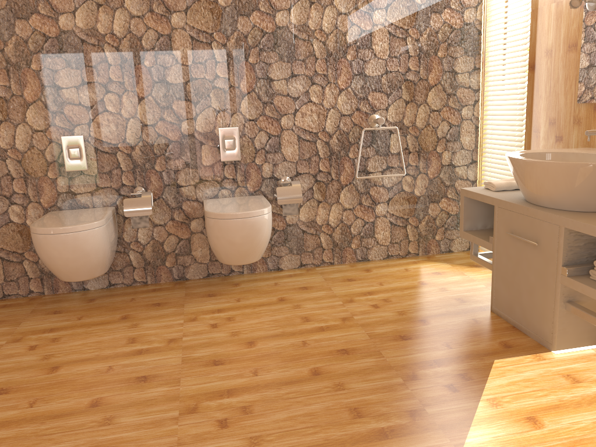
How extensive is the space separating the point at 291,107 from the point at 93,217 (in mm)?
1303

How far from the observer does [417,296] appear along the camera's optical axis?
110 inches

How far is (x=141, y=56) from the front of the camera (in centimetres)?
291

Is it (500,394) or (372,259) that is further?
(372,259)

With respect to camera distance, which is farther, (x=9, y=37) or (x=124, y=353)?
(x=9, y=37)

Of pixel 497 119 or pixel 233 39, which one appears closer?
pixel 233 39

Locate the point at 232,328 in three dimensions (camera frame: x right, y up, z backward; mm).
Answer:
(-317, -509, -2501)

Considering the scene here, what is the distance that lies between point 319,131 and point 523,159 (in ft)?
4.45

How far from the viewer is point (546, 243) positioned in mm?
2100

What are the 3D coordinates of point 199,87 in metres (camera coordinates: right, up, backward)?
(-0.57, 0.79, -3.00)

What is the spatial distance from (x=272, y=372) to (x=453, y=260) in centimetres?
178

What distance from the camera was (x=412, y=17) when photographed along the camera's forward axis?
316cm

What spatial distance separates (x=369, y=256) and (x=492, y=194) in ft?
3.54

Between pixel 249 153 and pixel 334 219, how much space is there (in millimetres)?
690

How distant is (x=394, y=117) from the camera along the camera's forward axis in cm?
327

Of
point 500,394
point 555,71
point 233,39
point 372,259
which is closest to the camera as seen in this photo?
point 500,394

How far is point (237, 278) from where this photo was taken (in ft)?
10.6

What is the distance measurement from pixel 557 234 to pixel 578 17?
3.88ft

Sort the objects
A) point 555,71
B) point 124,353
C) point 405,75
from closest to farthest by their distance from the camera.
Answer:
point 124,353
point 555,71
point 405,75

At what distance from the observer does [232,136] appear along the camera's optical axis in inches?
121

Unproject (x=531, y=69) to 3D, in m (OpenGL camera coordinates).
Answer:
(1.30, 0.85, -2.86)

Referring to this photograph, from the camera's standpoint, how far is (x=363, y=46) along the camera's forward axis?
3.14 metres

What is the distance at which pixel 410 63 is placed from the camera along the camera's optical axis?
127 inches
